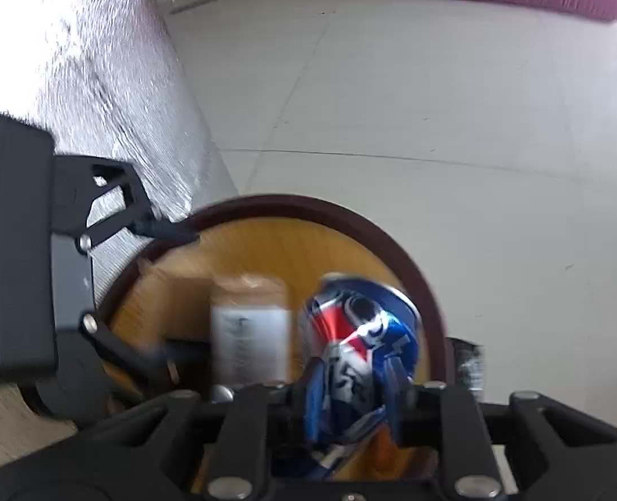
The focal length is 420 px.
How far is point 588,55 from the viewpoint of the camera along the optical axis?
1.098 m

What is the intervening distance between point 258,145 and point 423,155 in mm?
431

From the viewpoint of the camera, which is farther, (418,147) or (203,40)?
(203,40)

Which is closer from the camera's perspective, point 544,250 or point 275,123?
point 544,250

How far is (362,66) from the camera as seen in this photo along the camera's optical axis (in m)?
1.218

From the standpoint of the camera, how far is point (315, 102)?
3.796 feet

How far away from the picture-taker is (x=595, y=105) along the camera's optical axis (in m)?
0.970

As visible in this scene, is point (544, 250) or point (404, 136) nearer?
point (544, 250)

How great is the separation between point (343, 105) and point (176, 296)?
3.131 feet

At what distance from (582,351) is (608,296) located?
0.142m

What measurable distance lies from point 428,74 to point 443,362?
1125 mm

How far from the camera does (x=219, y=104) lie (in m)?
1.255

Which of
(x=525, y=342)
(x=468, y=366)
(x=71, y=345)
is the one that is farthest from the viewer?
(x=525, y=342)

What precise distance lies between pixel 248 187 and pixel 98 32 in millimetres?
685

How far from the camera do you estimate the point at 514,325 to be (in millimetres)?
718

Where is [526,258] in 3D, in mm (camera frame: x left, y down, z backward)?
(-442, 14, -783)

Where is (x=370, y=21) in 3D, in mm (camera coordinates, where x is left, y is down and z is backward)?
(-202, -832, -1369)

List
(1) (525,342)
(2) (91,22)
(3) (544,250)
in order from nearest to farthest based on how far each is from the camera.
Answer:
(2) (91,22) < (1) (525,342) < (3) (544,250)

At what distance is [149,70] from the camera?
0.447 meters

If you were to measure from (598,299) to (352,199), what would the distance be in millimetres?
577

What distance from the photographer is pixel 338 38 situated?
1.335 metres

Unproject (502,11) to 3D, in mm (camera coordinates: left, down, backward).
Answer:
(-700, -918, -1295)

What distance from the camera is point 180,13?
1790 millimetres
